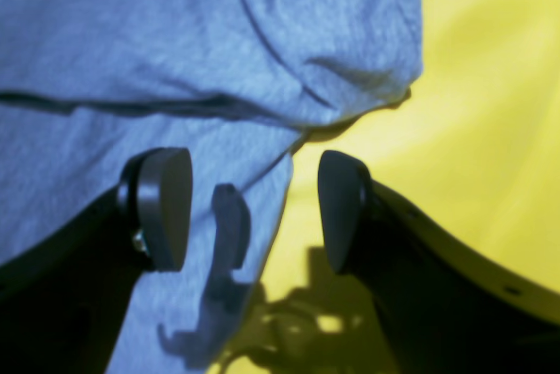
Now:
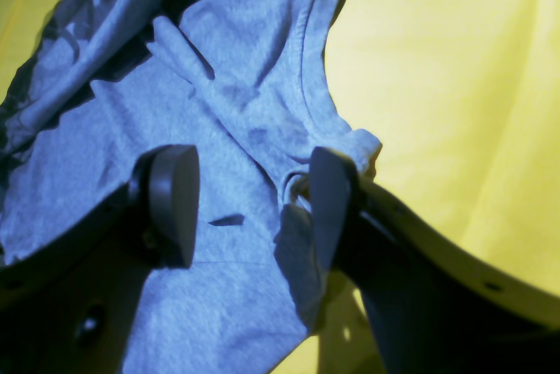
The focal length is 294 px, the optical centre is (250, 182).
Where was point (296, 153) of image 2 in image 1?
hidden
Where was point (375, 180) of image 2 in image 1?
hidden
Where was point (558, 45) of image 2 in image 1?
out of view
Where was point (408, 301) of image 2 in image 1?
on the gripper
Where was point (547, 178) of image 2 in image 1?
[532, 234]
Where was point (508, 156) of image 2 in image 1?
[509, 209]
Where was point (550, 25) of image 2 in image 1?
out of view
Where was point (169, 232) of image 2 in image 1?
on the gripper
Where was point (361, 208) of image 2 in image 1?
on the gripper
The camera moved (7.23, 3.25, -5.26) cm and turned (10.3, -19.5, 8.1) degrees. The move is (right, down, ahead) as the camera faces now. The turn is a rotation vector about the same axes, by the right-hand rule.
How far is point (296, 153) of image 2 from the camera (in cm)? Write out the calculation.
Match in image 1: hidden, so can't triangulate
Depth: about 21.2 cm
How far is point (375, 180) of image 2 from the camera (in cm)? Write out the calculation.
Match in image 1: hidden, so can't triangulate
Depth: about 19.9 cm
